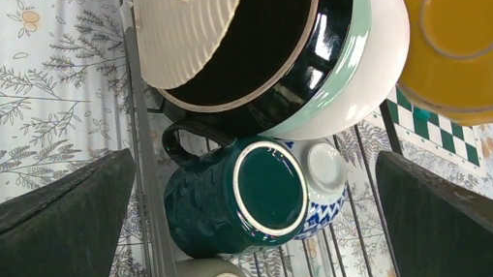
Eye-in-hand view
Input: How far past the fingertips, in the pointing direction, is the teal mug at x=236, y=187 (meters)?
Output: For the fingertips to be even with the teal mug at x=236, y=187, the arm must advance 0.059 meters.
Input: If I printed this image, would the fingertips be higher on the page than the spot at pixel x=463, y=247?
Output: Yes.
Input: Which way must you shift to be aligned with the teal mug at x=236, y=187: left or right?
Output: For alignment with the teal mug at x=236, y=187, the direction of travel is left.
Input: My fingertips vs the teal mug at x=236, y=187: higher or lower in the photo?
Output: The fingertips are higher in the photo.
